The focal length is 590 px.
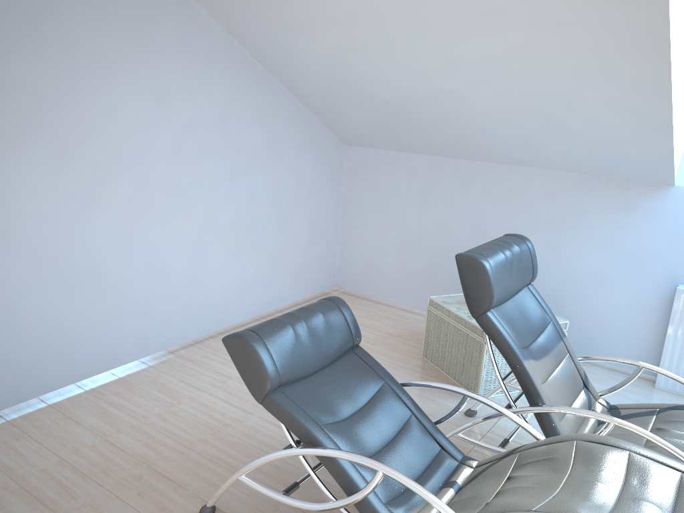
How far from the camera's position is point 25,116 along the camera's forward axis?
3265 millimetres

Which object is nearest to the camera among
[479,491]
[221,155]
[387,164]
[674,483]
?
[674,483]

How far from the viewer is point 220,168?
453cm

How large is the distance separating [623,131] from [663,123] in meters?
0.27

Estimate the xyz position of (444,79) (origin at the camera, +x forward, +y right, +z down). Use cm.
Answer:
(390, 67, -117)

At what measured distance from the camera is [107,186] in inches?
148

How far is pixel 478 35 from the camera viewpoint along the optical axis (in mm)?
3301

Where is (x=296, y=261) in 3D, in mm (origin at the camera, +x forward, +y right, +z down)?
(5558, -423, 47)

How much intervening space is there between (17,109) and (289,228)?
2.56 m

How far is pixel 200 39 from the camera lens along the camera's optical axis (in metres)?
4.13

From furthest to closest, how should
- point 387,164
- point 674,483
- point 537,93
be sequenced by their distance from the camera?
point 387,164 → point 537,93 → point 674,483

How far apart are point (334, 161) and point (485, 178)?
148 cm

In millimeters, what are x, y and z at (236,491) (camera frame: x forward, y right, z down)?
(2985, -533, 1186)

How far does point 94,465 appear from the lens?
3118 millimetres

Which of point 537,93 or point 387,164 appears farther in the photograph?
point 387,164

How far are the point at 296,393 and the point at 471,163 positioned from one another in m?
3.17

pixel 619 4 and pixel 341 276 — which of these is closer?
pixel 619 4

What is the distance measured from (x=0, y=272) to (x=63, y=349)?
26.6 inches

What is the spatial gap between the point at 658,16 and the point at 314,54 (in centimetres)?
224

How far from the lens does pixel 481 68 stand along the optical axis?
3616 millimetres

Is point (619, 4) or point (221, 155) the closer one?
point (619, 4)

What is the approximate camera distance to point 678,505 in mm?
2033

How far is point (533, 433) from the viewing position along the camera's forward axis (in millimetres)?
2601
